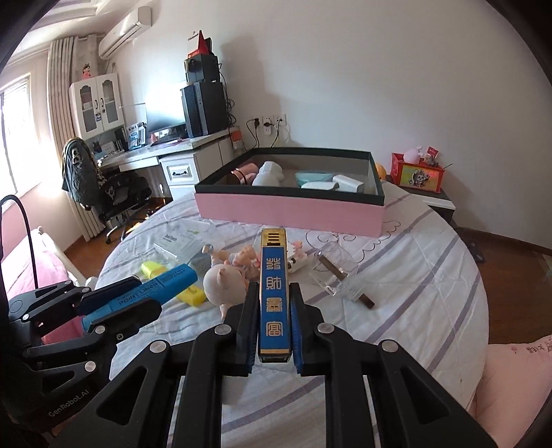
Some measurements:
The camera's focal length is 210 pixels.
Along the camera's viewing axis, pixel (241, 104) is 131.7cm out.
Along the camera's viewing axis, pixel (115, 319) is 9.3cm out.
Along the camera's viewing axis, pixel (122, 166) is 130.3cm out.
Along the camera's viewing axis, pixel (107, 167) is 139.5cm out.
Along the camera's viewing axis, pixel (439, 244) is 22.3cm out.
Along the camera's viewing axis, pixel (380, 278) is 19.8cm out.
Pixel (241, 270) has a depth from the camera of 19.8cm.
The segment joining pixel (115, 319) and pixel (439, 244) has a length of 34.7cm.
